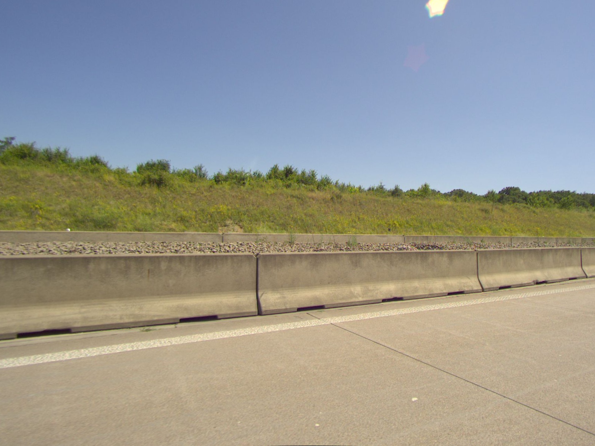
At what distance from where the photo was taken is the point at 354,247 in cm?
924

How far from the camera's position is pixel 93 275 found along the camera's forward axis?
5.41 meters

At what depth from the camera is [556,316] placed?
627cm

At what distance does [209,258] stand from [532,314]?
5.71 m

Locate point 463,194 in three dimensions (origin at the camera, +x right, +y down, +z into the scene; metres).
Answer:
(28.55, -4.74, 61.56)

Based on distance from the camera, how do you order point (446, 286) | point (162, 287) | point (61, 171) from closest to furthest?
point (162, 287)
point (446, 286)
point (61, 171)

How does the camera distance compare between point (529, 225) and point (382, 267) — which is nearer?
point (382, 267)

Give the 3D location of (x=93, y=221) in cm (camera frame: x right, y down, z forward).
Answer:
(-1414, -7, 2609)

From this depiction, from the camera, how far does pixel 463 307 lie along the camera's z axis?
6.92 meters

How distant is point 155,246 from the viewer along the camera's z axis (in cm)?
732

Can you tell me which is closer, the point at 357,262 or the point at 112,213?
the point at 357,262

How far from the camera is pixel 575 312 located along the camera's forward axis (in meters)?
6.67

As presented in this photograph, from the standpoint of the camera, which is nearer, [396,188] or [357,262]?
[357,262]

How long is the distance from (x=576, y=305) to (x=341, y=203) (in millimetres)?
33858

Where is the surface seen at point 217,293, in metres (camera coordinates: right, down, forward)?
(-1.32, 1.12, 6.14)

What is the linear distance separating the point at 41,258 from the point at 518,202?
245 ft

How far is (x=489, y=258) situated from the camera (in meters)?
9.58

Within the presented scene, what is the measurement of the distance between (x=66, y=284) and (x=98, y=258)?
1.66ft

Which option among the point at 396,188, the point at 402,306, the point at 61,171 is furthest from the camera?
the point at 396,188

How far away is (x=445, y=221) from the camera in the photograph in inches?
1776

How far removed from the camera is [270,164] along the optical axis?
63.3m

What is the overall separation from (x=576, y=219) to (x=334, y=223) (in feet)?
197

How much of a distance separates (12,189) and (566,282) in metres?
32.4
